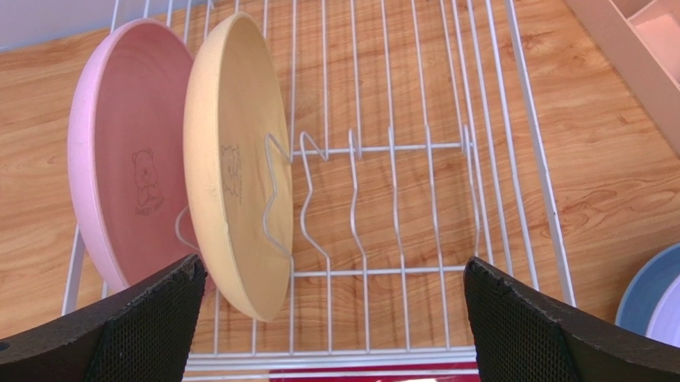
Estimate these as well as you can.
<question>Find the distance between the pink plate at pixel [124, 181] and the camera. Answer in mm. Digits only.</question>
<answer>279</answer>
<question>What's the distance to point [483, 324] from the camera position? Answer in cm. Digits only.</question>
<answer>12.7</answer>
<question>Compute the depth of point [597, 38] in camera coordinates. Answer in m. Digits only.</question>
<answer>0.466</answer>
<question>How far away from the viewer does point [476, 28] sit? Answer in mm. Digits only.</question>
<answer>481</answer>
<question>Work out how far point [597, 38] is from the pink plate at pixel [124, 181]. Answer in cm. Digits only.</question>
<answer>46.3</answer>
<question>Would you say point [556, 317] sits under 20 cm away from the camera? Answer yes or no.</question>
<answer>Yes</answer>
